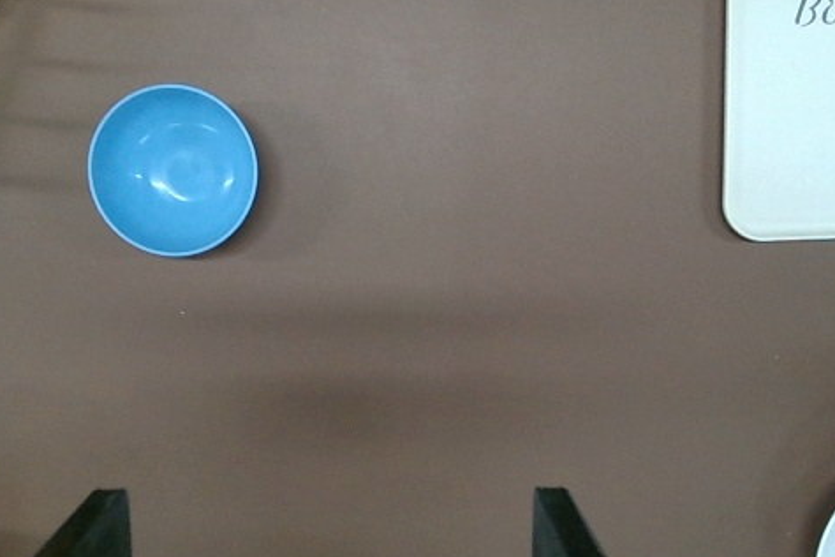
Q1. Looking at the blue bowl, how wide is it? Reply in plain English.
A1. The real width of the blue bowl is roughly 133 millimetres.

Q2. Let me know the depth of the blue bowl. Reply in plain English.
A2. The distance from the camera to the blue bowl is 575 millimetres.

